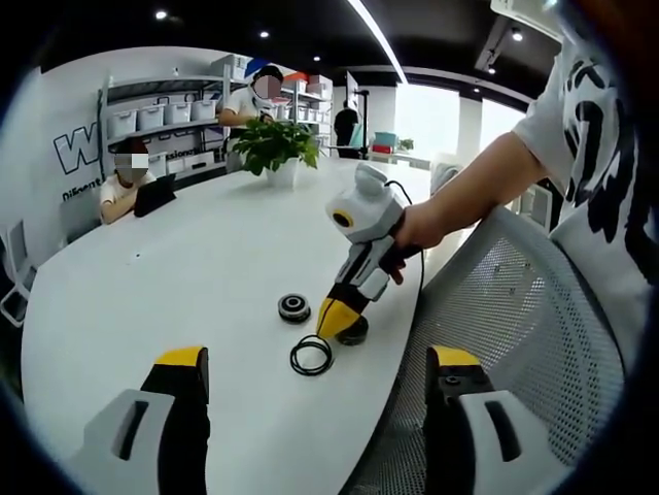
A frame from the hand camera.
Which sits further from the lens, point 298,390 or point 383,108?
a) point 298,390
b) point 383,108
b
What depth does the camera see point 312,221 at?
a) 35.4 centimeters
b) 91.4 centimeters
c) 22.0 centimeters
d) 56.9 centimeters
d
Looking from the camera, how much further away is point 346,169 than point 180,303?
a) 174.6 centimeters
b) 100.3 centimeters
b
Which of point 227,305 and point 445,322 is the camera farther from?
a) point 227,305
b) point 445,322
a
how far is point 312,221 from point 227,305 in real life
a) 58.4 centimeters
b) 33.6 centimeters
b
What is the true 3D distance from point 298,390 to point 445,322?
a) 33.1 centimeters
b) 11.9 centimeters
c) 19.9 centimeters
c
